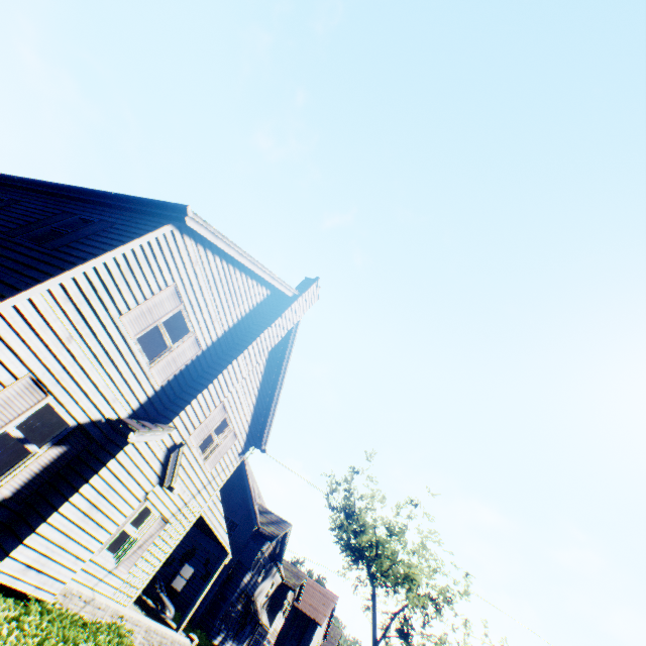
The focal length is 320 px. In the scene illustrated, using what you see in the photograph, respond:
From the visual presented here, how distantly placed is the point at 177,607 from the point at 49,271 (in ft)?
84.4

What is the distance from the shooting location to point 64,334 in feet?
21.5

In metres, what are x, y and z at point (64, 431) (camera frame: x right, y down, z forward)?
(-5.66, 2.37, 7.07)

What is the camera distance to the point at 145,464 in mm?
8570

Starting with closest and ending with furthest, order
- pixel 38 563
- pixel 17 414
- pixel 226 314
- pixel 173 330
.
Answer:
1. pixel 17 414
2. pixel 38 563
3. pixel 226 314
4. pixel 173 330

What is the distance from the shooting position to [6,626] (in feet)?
20.4

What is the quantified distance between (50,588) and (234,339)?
7.36 metres

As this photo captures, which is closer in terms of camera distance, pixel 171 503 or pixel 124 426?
pixel 124 426

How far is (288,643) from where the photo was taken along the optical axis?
133 feet

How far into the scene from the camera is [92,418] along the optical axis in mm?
7559

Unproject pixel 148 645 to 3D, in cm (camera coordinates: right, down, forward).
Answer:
(-618, 1145, 1147)

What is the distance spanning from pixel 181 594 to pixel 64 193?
1018 inches

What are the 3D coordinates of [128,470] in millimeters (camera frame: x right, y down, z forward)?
(-4892, 3723, 8133)

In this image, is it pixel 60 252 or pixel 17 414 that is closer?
pixel 17 414

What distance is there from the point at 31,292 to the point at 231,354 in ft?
18.8

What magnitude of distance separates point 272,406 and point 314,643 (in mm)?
48401

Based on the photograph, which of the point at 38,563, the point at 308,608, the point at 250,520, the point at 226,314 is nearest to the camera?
the point at 38,563

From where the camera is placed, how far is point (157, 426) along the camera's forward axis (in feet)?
28.0

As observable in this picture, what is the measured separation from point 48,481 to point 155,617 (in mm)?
12803

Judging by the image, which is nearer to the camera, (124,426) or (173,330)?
(124,426)

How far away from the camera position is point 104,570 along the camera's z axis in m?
9.08

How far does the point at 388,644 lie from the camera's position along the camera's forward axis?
5553 centimetres

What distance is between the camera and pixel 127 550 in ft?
31.6
